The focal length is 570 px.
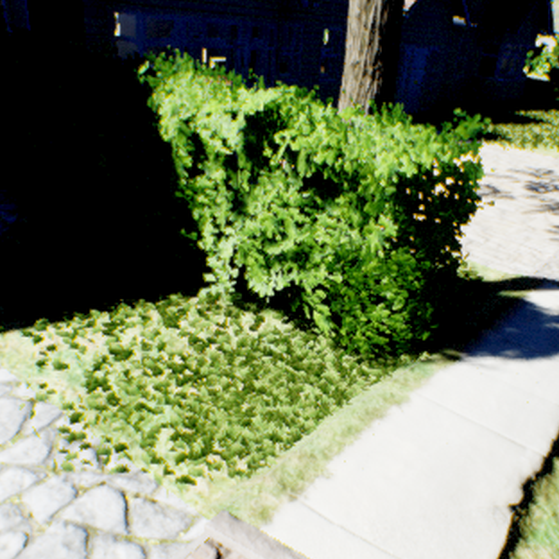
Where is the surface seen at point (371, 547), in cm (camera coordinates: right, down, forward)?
(60, 171, 347)

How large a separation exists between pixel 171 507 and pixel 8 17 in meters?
14.1

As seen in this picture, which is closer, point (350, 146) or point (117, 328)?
point (350, 146)

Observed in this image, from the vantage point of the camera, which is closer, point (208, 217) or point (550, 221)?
point (208, 217)

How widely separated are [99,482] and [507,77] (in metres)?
31.9

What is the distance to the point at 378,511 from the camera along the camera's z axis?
3.74 meters

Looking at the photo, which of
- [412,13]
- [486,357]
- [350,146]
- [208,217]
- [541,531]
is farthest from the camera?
[412,13]

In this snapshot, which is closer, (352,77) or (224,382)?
(224,382)

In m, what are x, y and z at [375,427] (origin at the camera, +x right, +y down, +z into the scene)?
(0.80, 1.22, 4.55)

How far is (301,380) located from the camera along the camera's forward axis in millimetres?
5214

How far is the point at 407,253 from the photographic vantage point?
5.11 m

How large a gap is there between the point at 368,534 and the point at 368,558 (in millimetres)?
184

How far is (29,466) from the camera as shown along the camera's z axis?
411 centimetres

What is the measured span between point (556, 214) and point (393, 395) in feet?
26.1

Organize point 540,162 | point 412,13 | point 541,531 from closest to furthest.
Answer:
point 541,531 → point 540,162 → point 412,13

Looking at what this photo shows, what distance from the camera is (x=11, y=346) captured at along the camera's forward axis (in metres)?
5.51

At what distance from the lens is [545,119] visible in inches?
930

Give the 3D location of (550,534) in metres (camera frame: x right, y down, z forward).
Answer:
(1.85, 1.74, 3.60)

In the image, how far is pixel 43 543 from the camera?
3.52m

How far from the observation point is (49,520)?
3.69 m

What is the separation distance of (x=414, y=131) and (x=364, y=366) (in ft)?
7.17

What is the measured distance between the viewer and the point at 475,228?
387 inches

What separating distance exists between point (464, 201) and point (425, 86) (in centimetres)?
1961
